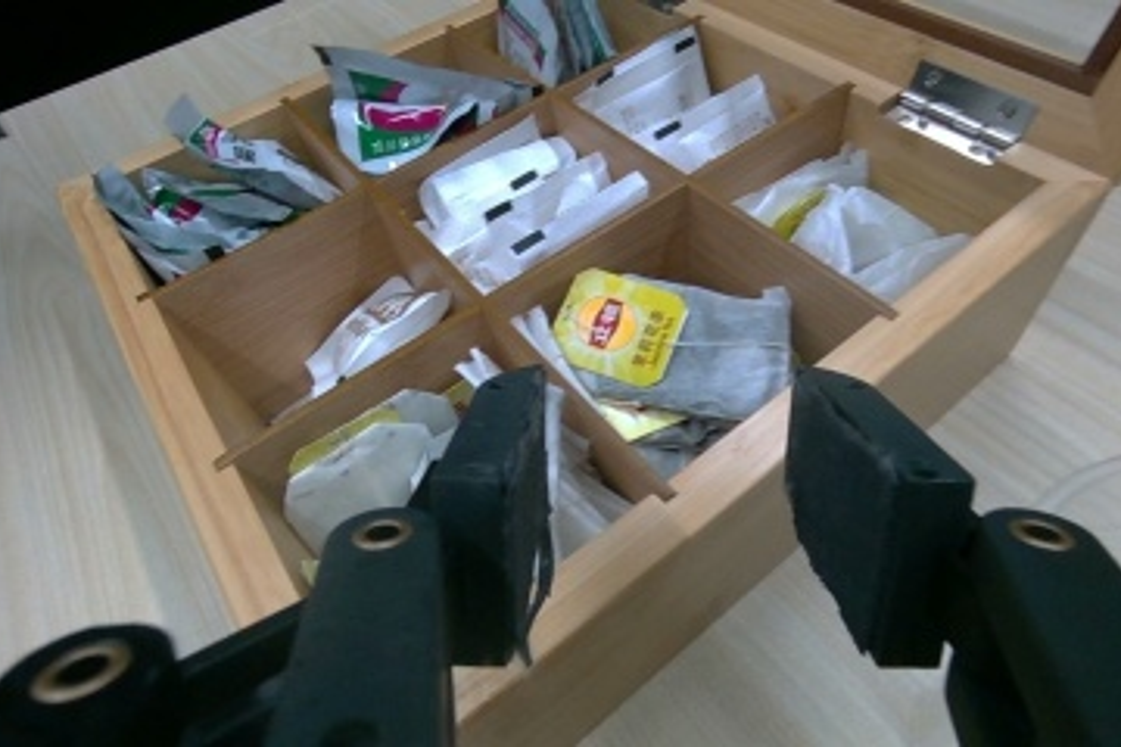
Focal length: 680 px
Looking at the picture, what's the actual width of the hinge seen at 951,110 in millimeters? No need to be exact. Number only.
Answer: 20
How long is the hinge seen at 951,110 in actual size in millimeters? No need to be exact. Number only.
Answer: 36
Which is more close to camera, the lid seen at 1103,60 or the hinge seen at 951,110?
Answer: lid
